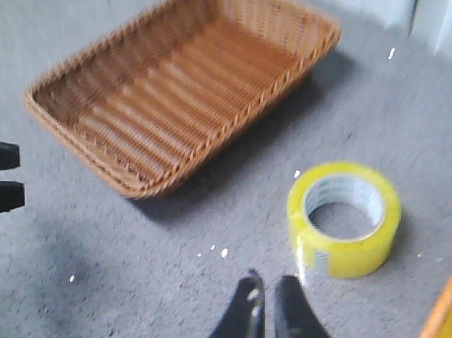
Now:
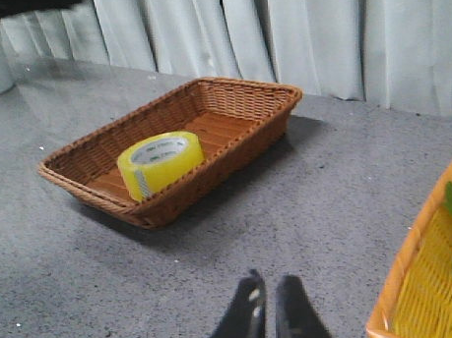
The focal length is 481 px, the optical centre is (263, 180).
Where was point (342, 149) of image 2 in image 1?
[374, 112]
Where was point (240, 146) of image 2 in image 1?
[261, 111]
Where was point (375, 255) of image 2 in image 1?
[393, 281]
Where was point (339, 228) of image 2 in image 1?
[359, 233]
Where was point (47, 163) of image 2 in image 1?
[36, 93]
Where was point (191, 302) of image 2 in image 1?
[196, 306]
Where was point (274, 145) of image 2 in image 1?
[296, 90]
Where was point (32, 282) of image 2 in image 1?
[28, 245]
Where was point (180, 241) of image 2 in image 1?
[186, 218]
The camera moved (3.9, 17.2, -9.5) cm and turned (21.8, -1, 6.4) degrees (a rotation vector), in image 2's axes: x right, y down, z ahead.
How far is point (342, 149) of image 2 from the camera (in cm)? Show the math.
In image 1: (374, 112)
Lens distortion: small
Corrected for the turn = (374, 112) rotated by (-21.8, 1, -6.4) degrees = (387, 285)
Disparity in y = 285 - 149 = 136 px
Pixels from centre = 285 - 180 = 105 px
Depth = (focal length * move down - pixels from centre * move ahead) / disparity = (481 * 17.2 - 105 * (-9.5)) / 136 = (8273.2 - (-997.5)) / 136 = 9270.7 / 136 = 68.2 cm
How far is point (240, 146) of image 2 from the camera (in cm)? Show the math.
In image 1: (261, 111)
Lens distortion: small
Corrected for the turn = (261, 111) rotated by (-21.8, 1, -6.4) degrees = (272, 296)
Disparity in y = 296 - 146 = 150 px
Pixels from centre = 296 - 180 = 116 px
Depth = (focal length * move down - pixels from centre * move ahead) / disparity = (481 * 17.2 - 116 * (-9.5)) / 150 = (8273.2 - (-1102)) / 150 = 9375.2 / 150 = 62.5 cm
